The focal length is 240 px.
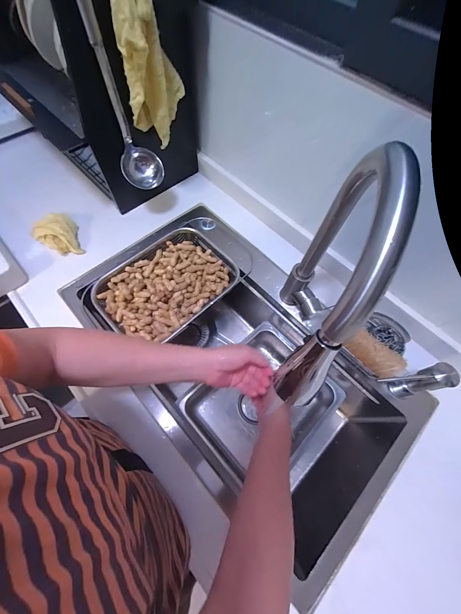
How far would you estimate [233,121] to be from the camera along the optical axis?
63.4 cm

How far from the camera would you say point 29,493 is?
0.528 feet

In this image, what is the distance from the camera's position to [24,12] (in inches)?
16.78

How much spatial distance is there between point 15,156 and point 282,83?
745 mm

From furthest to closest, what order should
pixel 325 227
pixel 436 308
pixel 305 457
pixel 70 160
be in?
pixel 70 160, pixel 305 457, pixel 436 308, pixel 325 227

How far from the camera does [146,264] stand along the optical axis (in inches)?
22.85

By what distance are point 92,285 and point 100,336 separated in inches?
9.84

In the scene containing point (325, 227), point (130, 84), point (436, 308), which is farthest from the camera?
point (436, 308)

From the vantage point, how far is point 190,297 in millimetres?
562

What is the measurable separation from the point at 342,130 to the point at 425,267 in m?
0.540

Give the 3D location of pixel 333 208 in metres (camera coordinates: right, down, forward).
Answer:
(0.138, -0.133, 0.327)

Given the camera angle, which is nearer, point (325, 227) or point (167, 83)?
point (325, 227)

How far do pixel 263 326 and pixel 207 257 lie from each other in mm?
222

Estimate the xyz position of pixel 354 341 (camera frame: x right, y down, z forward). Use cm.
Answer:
(22.0, 6.2, 43.2)

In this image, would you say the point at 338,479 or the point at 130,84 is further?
the point at 338,479

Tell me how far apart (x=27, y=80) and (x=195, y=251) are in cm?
54.1

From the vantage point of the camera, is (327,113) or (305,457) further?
(327,113)

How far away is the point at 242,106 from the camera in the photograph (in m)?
0.592

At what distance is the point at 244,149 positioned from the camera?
0.737 meters

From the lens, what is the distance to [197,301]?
0.563 metres

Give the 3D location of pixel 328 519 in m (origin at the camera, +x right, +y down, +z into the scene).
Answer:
(0.161, 0.349, 0.399)

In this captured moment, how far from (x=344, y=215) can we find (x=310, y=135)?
567mm

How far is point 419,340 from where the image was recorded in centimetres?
48.4
